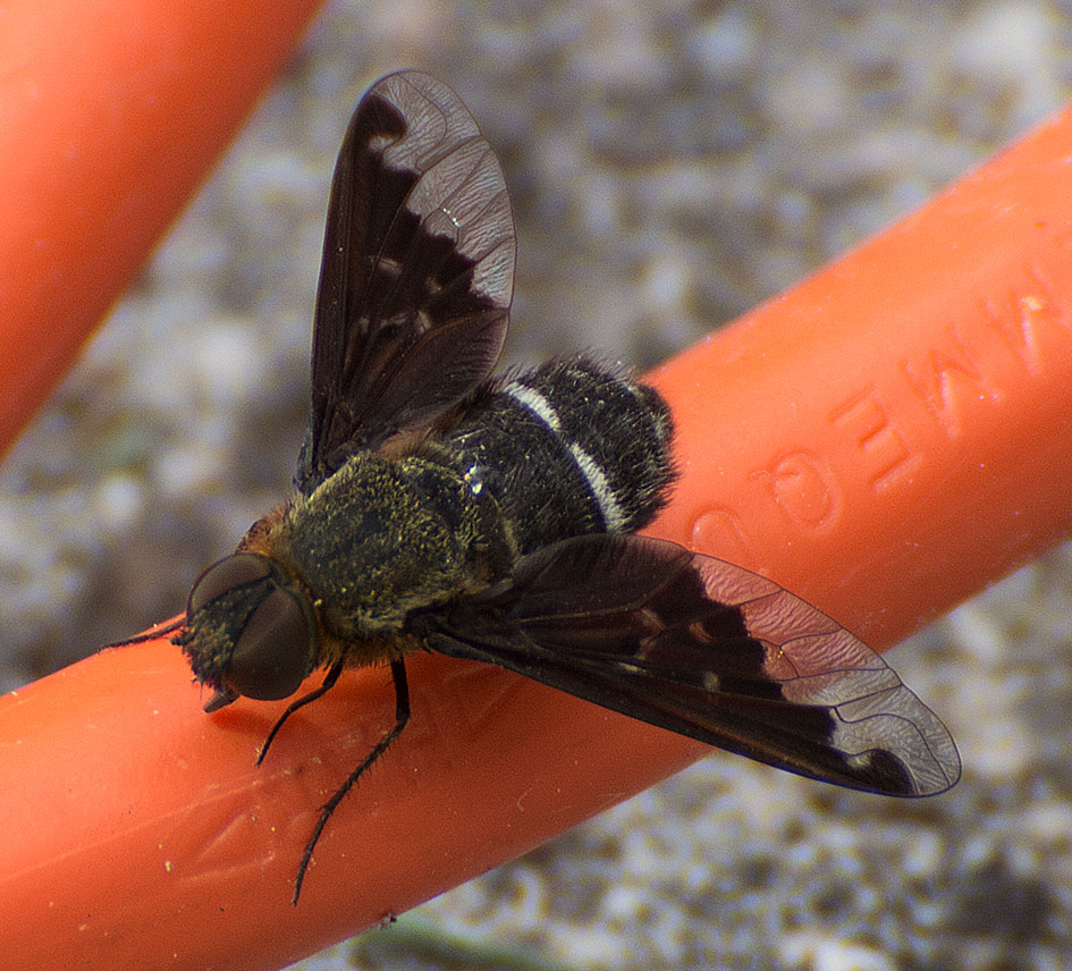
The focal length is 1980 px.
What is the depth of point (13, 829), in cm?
3.5
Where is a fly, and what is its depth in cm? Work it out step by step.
Pixel: (509, 507)
Endpoints: (317, 314), (940, 791)
Apparent size = sqrt((940 - 317)**2 + (791 - 314)**2) = 785 px
Real size ~ 1.6 cm
Distance = focal length * real size / apparent size = 1980 * 1.6 / 785 = 4.0 cm
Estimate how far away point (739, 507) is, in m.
0.04
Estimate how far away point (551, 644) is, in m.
0.04
